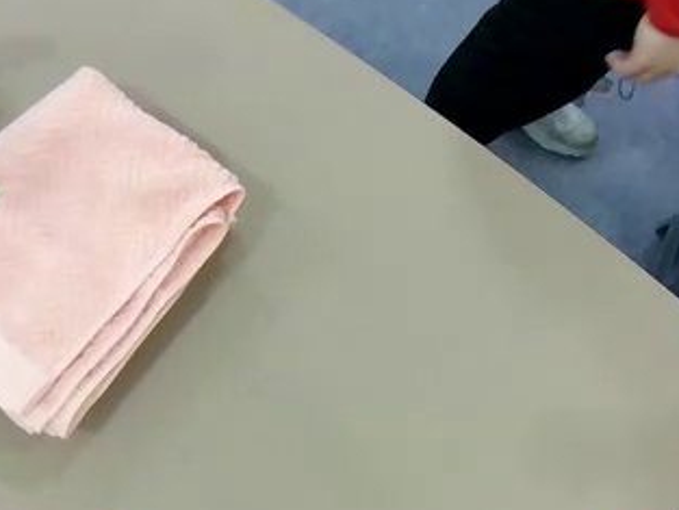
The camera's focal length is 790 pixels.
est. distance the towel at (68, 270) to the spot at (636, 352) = 49.2 centimeters.
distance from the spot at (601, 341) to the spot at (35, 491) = 50.2 centimeters.
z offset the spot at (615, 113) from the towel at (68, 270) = 124.4 centimeters.
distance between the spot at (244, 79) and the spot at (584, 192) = 121.7 centimeters.
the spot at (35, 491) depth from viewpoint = 58.3 centimeters.
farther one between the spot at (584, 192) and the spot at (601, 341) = The spot at (584, 192).
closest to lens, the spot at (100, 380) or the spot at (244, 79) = The spot at (100, 380).
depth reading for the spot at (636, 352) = 67.1 centimeters.
